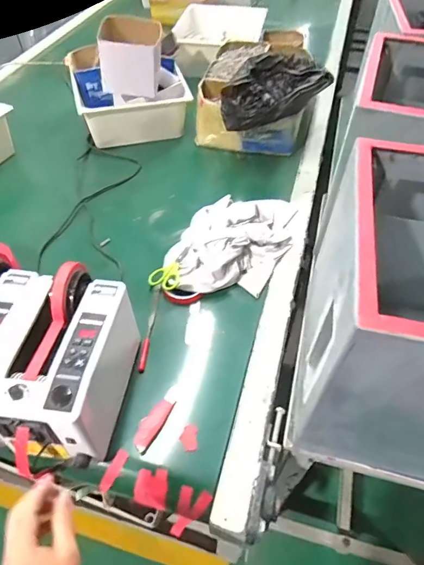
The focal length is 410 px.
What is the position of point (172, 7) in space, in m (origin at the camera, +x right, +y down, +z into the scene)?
(-0.164, -1.131, 1.667)

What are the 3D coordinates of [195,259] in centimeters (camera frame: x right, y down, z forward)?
(-3.1, -4.4, 76.5)

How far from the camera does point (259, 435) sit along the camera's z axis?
0.57m

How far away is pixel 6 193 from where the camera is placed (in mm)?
1002

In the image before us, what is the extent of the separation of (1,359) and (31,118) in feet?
4.58

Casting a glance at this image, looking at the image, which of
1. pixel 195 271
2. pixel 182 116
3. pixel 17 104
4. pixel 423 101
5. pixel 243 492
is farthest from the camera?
pixel 17 104

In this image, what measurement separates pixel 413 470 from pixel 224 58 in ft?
3.60

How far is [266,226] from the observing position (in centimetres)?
82.7

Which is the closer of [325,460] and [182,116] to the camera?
[325,460]

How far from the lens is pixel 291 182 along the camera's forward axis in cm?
96.6

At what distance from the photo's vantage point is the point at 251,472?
1.792 ft

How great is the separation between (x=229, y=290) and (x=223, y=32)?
118.7 cm

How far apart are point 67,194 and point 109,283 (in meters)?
0.48

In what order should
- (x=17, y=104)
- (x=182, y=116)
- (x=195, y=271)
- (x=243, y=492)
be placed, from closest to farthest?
(x=243, y=492), (x=195, y=271), (x=182, y=116), (x=17, y=104)

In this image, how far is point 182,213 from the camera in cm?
86.3

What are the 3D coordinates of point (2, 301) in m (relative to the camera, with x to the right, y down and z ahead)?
(-0.293, 0.027, 0.567)

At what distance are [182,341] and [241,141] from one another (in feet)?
1.95

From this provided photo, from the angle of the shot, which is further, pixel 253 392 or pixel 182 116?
pixel 182 116

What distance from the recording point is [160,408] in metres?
0.61

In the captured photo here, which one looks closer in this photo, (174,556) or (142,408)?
(142,408)

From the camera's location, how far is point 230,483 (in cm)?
54.3

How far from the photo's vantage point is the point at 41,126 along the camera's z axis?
64.21 inches

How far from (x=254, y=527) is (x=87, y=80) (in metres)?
1.11
